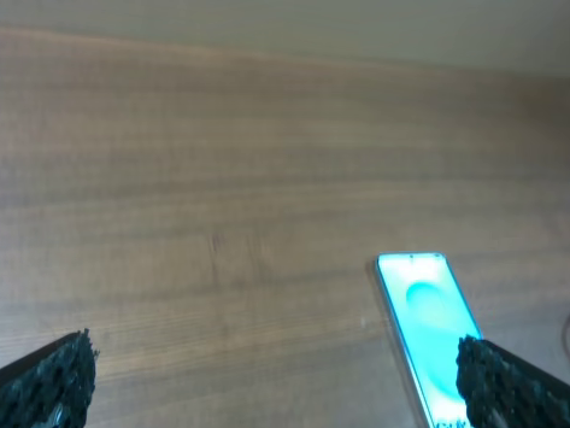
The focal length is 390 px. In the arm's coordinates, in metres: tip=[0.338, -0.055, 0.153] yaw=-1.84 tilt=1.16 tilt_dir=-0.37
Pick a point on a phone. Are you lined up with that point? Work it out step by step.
Phone: at (434, 321)
Where the gripper would land if lowered straight down: below the picture
Offset right in the picture: about 0.157 m
Offset up in the picture: about 0.097 m
Picture right, in the arm's axes = (cos(yaw), sin(yaw)) = (cos(-1.84), sin(-1.84)) = (-0.266, -0.964)
Picture up, in the arm's axes = (-sin(yaw), cos(yaw)) = (0.964, -0.266)
Move = offset right * picture right + offset up * picture up = 0.157 * (-0.266, -0.964) + 0.097 * (0.964, -0.266) = (0.052, -0.177) m
Target = tip + move = (0.338, -0.055) + (0.052, -0.177) = (0.390, -0.232) m
Distance to move = sqrt(0.052^2 + (-0.177)^2) = 0.184 m
Lined up (within 0.02 m)? 0.184 >= 0.02, so no
